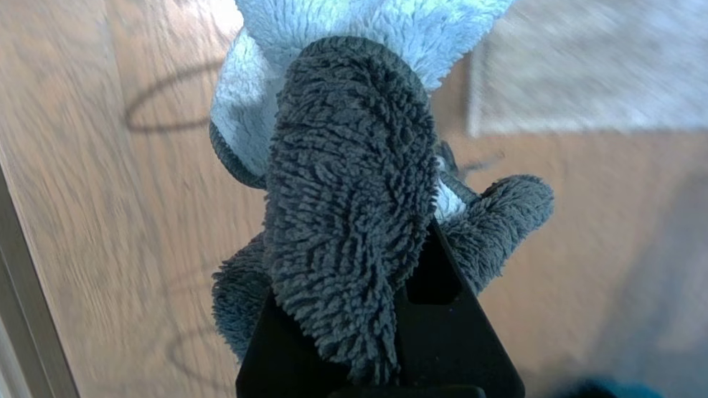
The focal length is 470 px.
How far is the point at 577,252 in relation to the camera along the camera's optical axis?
483mm

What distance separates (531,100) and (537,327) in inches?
10.05

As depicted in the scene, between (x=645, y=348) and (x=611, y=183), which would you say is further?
(x=645, y=348)

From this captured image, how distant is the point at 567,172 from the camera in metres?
0.441

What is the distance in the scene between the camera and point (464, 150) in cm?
42.1

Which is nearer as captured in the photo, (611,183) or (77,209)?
(77,209)

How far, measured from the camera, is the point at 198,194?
41.0 cm

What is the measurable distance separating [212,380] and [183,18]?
37.7cm

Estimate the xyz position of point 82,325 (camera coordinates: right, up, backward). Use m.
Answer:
(-0.277, -0.129, -0.457)

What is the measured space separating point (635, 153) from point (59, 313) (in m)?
0.567

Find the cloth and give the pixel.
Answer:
(349,193)

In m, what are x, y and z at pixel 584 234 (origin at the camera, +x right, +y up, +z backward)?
(0.221, -0.035, -0.475)

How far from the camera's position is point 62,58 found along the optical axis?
343mm

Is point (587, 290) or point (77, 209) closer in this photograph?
point (77, 209)

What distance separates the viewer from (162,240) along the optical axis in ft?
1.396

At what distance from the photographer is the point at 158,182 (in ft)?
1.310

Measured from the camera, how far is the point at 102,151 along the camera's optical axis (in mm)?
380

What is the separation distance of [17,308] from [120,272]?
89 millimetres
